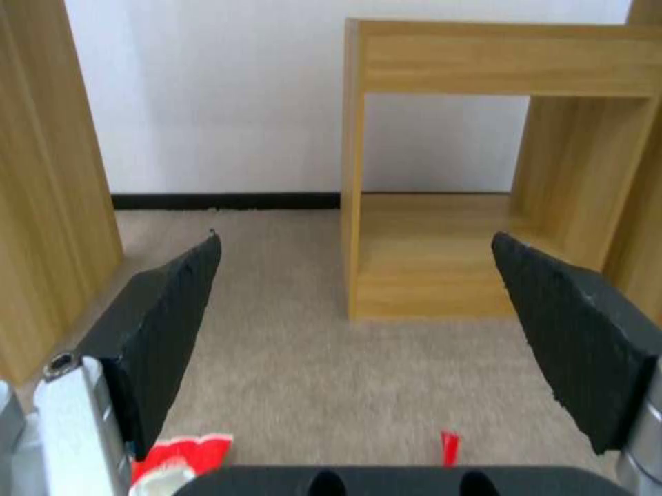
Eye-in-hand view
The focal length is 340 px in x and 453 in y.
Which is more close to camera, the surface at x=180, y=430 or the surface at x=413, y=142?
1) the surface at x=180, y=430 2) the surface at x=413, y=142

1) the surface at x=180, y=430

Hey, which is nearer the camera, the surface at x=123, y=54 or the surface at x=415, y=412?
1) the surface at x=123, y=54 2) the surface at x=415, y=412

2) the surface at x=415, y=412

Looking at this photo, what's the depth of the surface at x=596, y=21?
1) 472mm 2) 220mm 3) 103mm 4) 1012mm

4) 1012mm

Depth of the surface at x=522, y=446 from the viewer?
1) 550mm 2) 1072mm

1) 550mm

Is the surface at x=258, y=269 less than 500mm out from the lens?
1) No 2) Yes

1) No

